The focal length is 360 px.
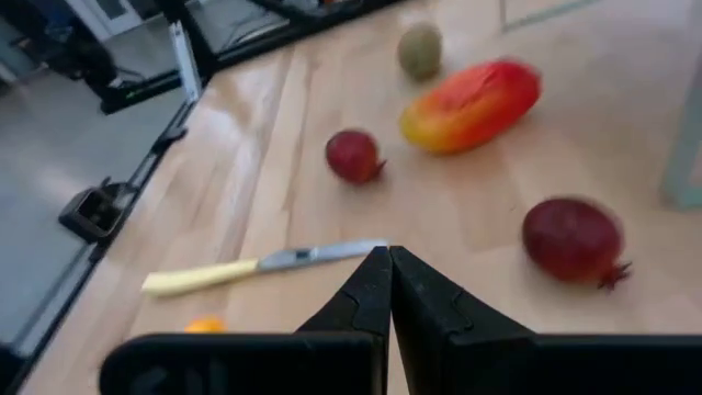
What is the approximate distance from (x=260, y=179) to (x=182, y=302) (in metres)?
0.150

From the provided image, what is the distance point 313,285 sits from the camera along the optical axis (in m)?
0.267

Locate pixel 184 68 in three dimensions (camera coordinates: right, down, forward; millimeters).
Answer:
(-317, -244, 661)

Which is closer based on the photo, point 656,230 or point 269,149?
point 656,230

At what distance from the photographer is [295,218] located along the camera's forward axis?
1.076 ft

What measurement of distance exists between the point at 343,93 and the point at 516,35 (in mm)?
222

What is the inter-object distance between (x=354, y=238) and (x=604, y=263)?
166 mm

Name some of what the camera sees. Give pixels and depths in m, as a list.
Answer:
- red-orange-yellow oblong fruit [472, 104]: 0.283 m

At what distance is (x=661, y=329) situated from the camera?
17.4 centimetres

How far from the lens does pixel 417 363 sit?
0.074 meters

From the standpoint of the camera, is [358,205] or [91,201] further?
[91,201]

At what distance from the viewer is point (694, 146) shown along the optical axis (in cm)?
18.2

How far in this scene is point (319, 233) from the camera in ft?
0.996

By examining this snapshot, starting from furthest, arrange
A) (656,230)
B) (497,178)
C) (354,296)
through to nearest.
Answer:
(497,178) > (656,230) > (354,296)

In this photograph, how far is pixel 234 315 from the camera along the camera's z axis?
0.273 metres

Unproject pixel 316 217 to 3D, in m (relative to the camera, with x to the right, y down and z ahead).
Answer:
(-0.033, 0.018, 0.319)

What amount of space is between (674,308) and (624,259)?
0.108 feet

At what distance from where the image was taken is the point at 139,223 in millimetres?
419
